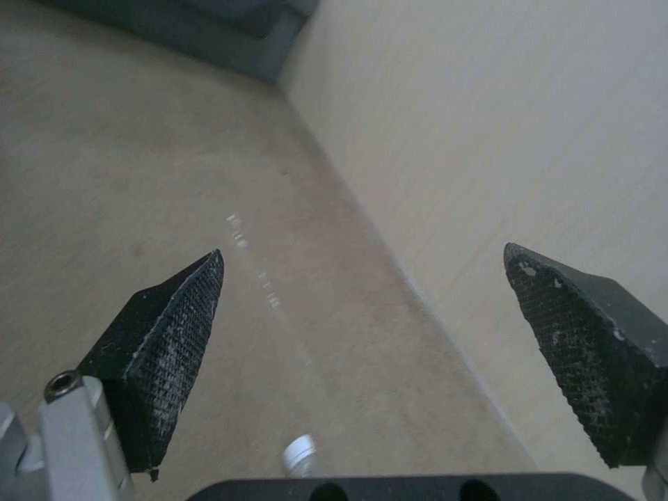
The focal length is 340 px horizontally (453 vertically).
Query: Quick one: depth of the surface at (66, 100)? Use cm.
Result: 46.8 centimeters.
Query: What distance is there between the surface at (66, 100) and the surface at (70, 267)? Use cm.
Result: 23.0 centimeters.
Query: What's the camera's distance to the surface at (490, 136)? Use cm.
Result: 69.3 centimeters.
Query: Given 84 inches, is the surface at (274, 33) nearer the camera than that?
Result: Yes.
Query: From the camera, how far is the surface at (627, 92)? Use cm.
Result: 56.6 centimeters.
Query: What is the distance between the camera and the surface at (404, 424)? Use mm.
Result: 532 millimeters.
